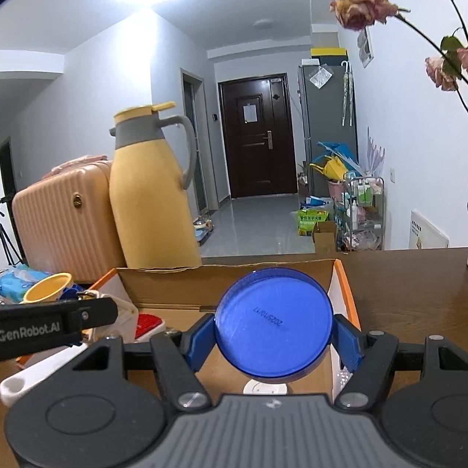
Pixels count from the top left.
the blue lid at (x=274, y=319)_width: 2.2 inches
